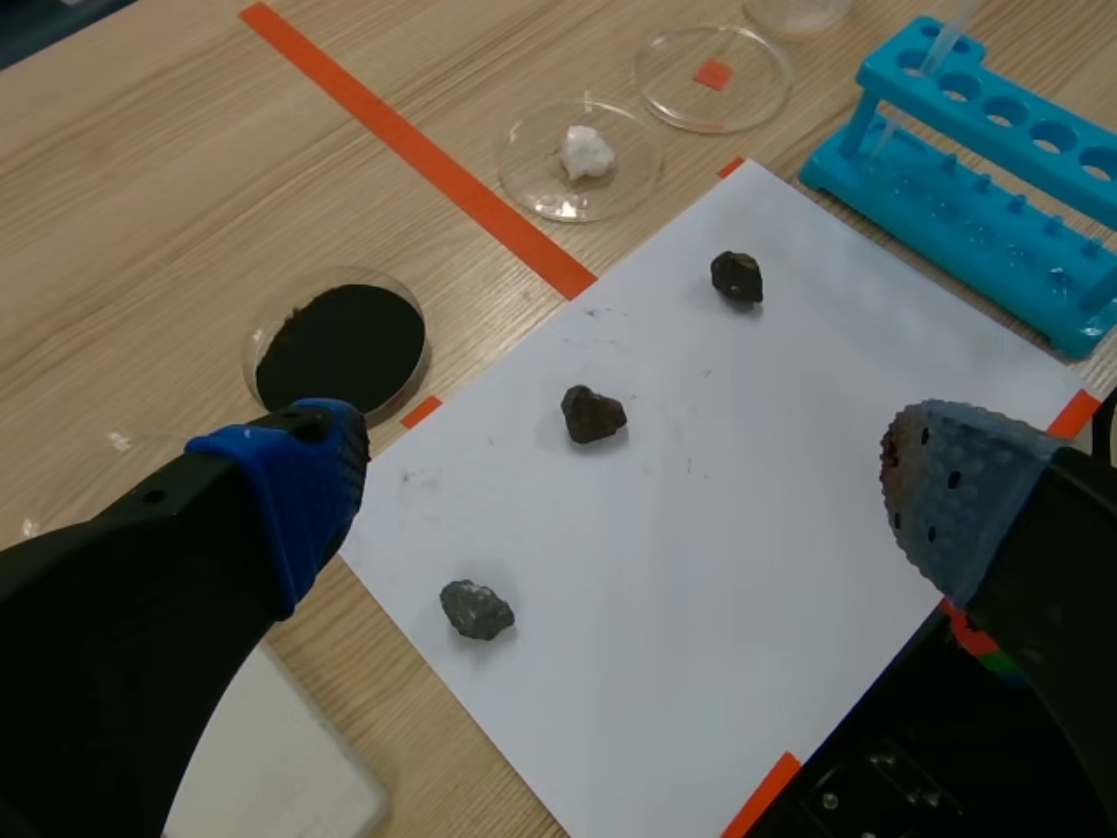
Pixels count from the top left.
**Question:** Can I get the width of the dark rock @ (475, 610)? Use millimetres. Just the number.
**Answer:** 20

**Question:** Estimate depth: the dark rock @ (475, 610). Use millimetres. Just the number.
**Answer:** 260

